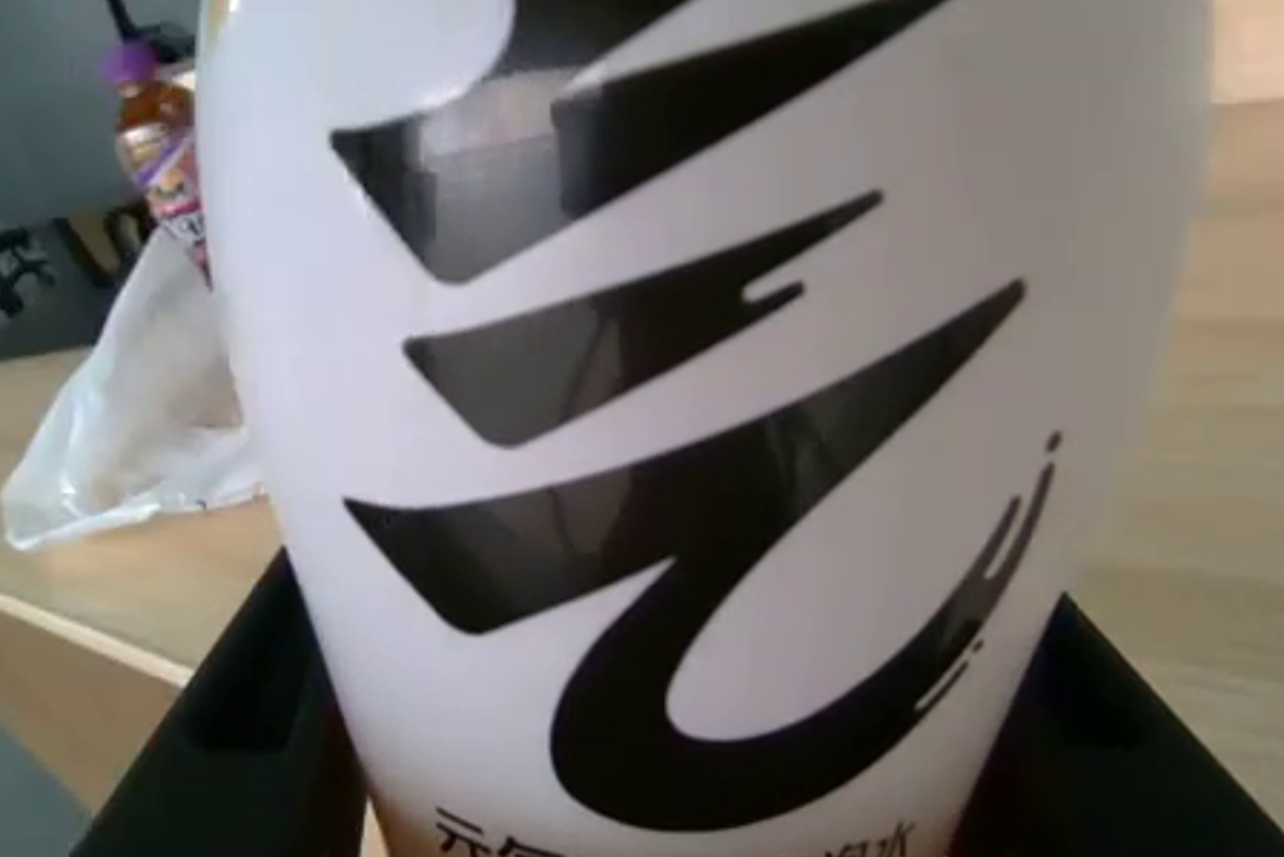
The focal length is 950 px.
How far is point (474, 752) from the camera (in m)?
0.07
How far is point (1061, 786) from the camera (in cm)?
7.6
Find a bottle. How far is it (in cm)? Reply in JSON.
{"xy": [703, 417], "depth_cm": 5.4}
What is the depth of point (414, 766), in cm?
7.7
